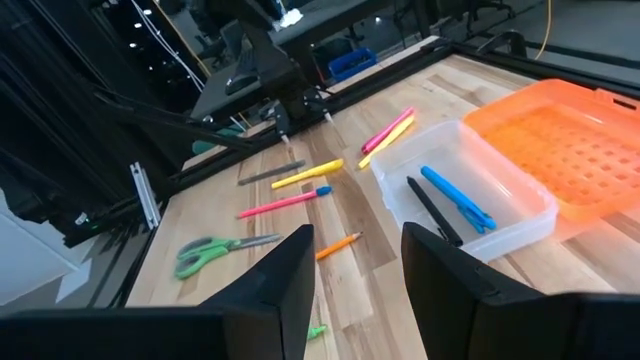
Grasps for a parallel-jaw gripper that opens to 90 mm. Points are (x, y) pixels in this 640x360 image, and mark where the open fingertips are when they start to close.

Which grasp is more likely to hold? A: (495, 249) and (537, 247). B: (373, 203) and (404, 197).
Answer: B

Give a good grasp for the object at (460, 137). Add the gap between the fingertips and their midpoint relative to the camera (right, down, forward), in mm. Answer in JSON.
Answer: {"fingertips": [[381, 220], [406, 210]], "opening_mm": 32, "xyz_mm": [81, 42, 385]}

